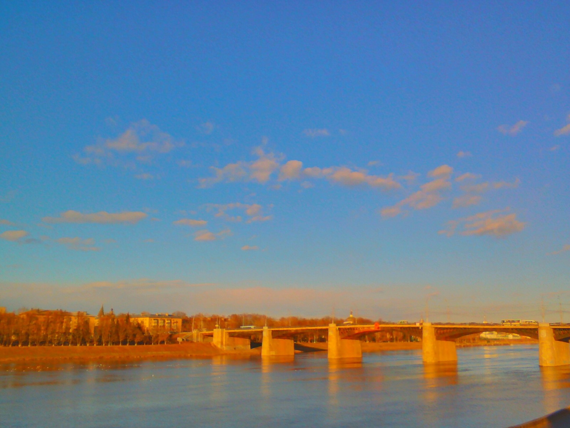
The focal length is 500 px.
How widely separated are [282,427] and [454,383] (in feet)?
94.3

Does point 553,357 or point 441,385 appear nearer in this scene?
point 441,385

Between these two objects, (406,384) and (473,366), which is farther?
(473,366)

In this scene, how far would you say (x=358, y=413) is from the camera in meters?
32.5

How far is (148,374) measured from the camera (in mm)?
60688

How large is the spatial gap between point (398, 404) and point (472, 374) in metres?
27.9

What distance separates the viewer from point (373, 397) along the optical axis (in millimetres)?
40562

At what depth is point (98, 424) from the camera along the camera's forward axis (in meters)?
28.8

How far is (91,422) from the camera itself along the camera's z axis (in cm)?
2941

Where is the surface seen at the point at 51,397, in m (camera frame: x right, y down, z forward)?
(-18.29, 14.36, 39.47)

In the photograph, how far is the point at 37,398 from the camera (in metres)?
39.0

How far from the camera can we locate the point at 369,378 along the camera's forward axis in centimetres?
5703

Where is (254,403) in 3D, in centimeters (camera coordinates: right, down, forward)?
(-220, 1383, 3688)

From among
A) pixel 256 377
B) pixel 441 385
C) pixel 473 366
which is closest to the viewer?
pixel 441 385

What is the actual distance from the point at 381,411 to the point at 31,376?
42329 mm

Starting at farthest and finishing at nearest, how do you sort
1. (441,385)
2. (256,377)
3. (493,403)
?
(256,377)
(441,385)
(493,403)

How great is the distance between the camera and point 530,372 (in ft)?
198

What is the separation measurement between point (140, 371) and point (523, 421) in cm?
4977

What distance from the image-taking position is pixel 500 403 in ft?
117

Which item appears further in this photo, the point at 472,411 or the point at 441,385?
the point at 441,385

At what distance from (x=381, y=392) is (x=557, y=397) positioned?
44.2 feet

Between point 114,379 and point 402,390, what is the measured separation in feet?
99.1

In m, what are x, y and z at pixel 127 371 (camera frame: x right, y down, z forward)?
(-20.13, 20.13, 64.44)
